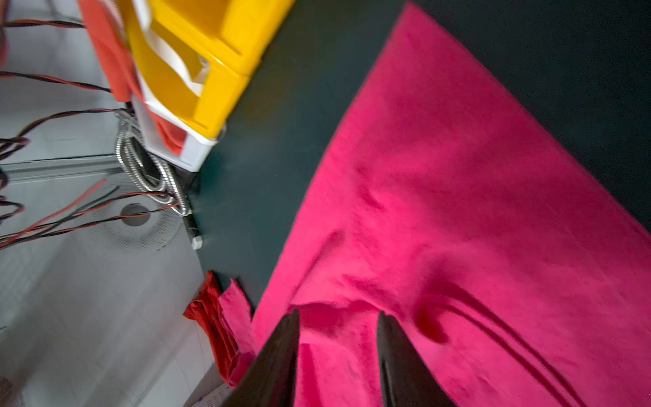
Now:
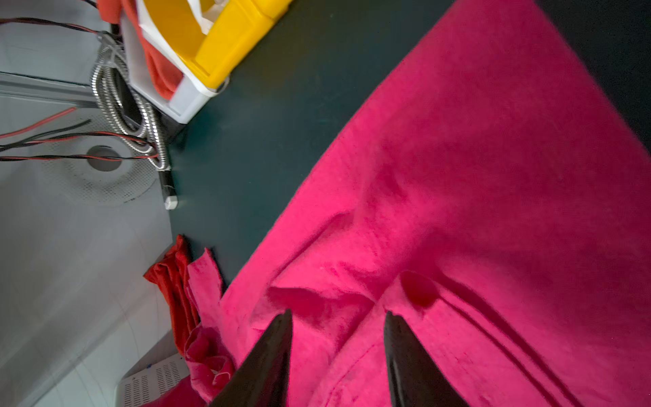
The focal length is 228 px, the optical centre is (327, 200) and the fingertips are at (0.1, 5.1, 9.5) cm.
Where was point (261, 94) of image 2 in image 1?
[254, 135]
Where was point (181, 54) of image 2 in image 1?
[182, 117]
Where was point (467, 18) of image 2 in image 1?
[399, 54]
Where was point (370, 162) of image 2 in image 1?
[348, 184]
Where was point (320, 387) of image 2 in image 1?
[348, 394]
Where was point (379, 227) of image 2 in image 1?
[367, 238]
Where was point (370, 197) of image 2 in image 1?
[354, 214]
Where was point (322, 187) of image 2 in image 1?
[316, 210]
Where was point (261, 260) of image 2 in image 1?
[279, 283]
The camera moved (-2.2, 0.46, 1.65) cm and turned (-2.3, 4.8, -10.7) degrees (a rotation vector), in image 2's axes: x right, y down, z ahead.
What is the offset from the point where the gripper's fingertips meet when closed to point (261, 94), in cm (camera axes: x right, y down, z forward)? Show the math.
In image 1: (254, 135)
Lens distortion: small
With the camera's turn undone = (254, 135) rotated by (2.3, -4.8, 10.7) degrees = (246, 108)
Shift in x = 246 - 261 = -15 px
Pixels from centre = 246 - 327 = -81 px
Depth = (focal length * move right - pixels from centre * move ahead) / shift = (228 * (-2.2) - (-81) * 1.65) / (-15) = (-501.6 - (-133.65)) / (-15) = -367.95 / (-15) = 24.5 cm
Right of the camera ~ -7.1 cm
Down from the camera ~ -10.6 cm
From the fingertips = (right, down, depth) - fingertips = (-7.1, -10.6, 24.5) - (0.1, 5.1, 9.5) = (-7.2, -15.7, 15.0) cm
Is that point where the fingertips would close? no
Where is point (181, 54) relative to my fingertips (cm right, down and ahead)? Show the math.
In image 1: (182, 117)
Lens distortion: small, but non-square pixels can throw off triangulation
Estimated depth ~ 21.2 cm
Right of the camera ~ -13.6 cm
Down from the camera ~ -12.7 cm
From the fingertips = (right, down, depth) - fingertips = (-13.6, -12.7, 21.2) - (0.1, 5.1, 9.5) = (-13.7, -17.8, 11.7) cm
Is that point where the fingertips would close? no
